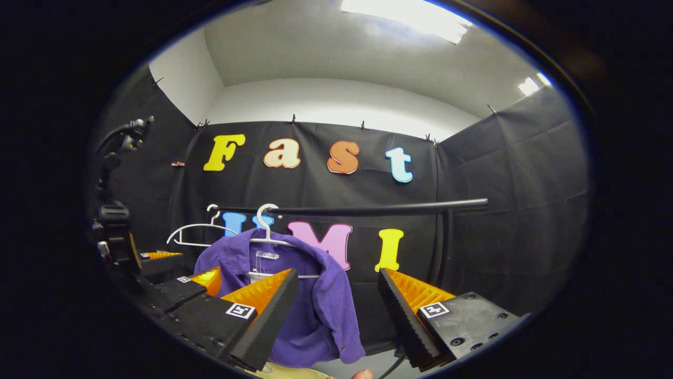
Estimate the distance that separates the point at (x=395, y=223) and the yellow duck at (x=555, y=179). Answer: I can't find the yellow duck in this picture.
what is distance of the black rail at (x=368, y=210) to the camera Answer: 257 mm.
